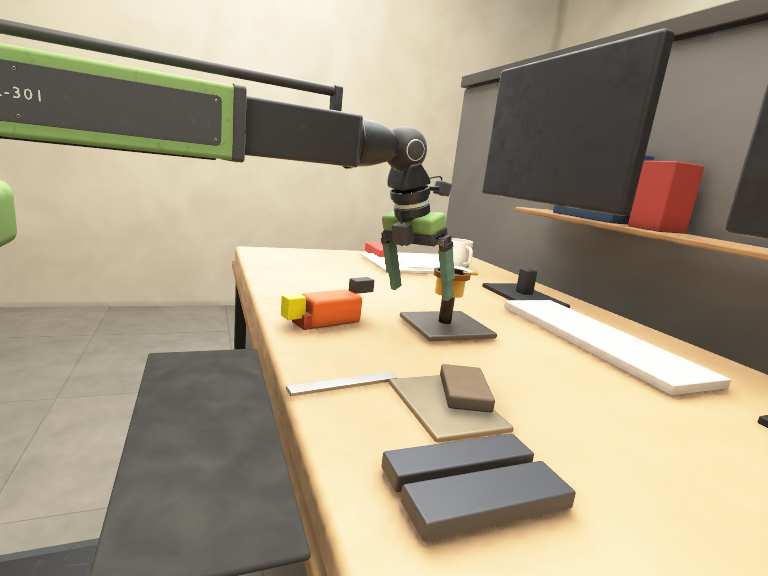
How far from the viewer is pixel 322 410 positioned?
1.830 ft

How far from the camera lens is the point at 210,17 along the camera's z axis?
2.670 metres

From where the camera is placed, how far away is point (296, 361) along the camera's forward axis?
0.685m

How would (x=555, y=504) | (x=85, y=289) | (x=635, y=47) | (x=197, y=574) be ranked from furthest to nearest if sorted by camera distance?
(x=85, y=289), (x=635, y=47), (x=555, y=504), (x=197, y=574)

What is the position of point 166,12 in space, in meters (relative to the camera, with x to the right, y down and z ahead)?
(-1.248, -1.581, 2.588)

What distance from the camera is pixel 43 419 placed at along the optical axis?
169.2cm

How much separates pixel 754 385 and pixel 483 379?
536mm

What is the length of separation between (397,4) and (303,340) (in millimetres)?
3019

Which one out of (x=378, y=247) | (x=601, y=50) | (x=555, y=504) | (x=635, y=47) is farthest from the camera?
(x=378, y=247)

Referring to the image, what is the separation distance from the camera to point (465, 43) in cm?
326.6

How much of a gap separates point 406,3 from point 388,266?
2.873 m

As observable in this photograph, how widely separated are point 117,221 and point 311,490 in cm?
289.6

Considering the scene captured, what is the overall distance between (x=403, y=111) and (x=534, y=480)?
3.161m

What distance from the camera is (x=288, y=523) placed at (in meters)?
0.370

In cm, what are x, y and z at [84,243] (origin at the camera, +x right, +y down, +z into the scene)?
(-183.1, -27.2, 275.7)

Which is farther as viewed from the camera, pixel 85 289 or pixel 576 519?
pixel 85 289

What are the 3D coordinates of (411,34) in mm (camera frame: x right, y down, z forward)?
(190, -1749, 3112)

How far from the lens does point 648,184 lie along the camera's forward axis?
111.2 centimetres

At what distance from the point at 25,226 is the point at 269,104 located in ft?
9.204

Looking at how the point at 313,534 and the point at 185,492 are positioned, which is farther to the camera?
the point at 313,534

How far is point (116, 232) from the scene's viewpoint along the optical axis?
2.803 metres

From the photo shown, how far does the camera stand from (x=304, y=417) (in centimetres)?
53.8

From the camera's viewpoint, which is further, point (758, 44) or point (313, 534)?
point (758, 44)
